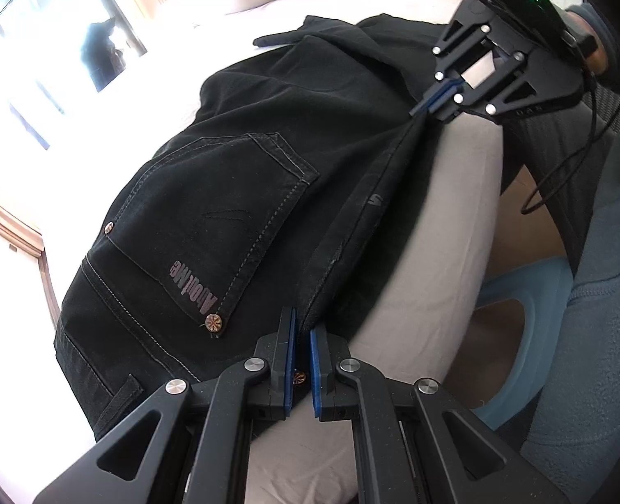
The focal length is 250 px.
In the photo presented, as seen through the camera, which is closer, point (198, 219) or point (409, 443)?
point (409, 443)

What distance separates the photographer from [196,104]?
361 mm

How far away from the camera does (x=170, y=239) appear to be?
0.163 meters

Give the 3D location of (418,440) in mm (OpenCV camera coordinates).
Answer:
(33, 56, 55)

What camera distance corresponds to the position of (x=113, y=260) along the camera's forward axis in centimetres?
15.2

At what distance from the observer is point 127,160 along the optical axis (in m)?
0.342

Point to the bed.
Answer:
(444, 215)

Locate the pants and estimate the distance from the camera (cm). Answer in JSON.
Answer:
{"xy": [234, 199], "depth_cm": 17.4}

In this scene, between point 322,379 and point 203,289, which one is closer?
point 322,379

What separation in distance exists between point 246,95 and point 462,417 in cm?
31.9

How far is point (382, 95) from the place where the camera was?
0.222 meters

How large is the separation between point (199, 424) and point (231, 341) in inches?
3.22

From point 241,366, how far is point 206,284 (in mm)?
87

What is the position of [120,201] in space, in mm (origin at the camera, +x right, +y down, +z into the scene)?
(-170, -46, 178)

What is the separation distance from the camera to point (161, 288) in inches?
5.99

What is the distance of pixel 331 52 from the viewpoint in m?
0.262

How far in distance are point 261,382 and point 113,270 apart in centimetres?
15.5

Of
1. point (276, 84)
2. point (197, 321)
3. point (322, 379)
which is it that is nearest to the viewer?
point (322, 379)

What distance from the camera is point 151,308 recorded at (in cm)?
14.5
